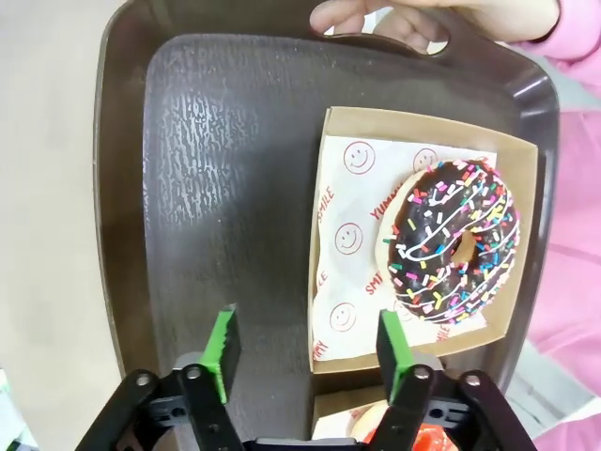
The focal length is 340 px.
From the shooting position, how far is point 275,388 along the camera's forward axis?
21.5cm

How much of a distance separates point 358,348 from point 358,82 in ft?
0.515

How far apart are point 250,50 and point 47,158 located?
0.313 meters

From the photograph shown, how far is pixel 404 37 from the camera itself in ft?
0.576

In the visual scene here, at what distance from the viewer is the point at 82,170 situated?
329 mm

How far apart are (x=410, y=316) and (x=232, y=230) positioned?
119mm

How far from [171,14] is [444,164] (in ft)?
0.521

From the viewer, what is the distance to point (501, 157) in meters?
0.192

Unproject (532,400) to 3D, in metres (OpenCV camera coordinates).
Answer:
(1.066, 0.768, 1.167)

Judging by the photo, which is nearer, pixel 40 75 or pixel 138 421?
pixel 138 421

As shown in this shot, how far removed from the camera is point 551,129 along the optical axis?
18.7 centimetres

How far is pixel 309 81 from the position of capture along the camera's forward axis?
0.575 ft

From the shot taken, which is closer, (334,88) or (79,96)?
(334,88)

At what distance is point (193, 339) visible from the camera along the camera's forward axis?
0.193 m

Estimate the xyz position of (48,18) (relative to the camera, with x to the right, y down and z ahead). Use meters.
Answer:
(-0.314, -0.268, 0.271)

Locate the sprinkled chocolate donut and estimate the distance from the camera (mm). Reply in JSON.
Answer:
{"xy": [454, 241], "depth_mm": 173}

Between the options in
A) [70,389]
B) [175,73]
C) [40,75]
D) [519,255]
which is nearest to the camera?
[175,73]

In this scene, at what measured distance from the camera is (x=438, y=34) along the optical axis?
0.545 ft
